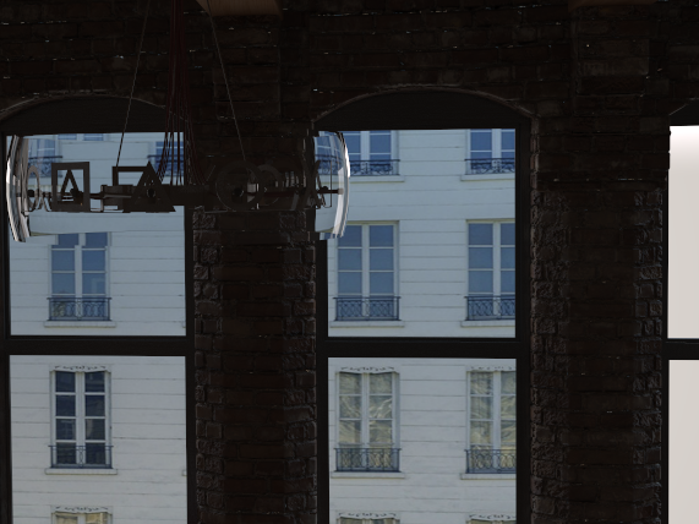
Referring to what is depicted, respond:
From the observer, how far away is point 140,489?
16.2 feet

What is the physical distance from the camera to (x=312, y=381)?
4785mm

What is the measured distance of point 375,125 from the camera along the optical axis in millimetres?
4785

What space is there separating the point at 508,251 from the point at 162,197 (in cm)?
292

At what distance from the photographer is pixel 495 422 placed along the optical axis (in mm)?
4893

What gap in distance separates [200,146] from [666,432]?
334 cm

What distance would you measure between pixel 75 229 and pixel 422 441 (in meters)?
2.98

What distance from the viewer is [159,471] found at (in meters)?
4.92

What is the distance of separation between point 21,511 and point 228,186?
3.31 meters

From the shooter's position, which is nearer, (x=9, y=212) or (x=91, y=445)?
(x=9, y=212)

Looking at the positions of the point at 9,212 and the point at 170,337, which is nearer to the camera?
the point at 9,212

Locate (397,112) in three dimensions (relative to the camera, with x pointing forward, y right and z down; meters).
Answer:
(4.78, 0.21, -0.66)

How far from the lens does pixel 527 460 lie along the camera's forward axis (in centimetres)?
489

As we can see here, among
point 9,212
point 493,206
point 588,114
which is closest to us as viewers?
point 9,212

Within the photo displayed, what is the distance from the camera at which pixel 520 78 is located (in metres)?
4.57

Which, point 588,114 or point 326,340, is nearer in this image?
point 588,114

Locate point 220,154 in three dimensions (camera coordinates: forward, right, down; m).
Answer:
(2.17, -0.26, -0.22)

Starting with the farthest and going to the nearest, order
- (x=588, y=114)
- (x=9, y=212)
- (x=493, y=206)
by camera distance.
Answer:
(x=493, y=206), (x=588, y=114), (x=9, y=212)

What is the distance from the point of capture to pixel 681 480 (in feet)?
16.1

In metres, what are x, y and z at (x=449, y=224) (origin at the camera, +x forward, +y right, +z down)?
(4.85, 0.44, -0.17)

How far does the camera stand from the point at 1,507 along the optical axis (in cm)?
492

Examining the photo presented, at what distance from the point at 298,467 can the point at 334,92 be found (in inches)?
64.2

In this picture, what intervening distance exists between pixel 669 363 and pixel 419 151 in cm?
141
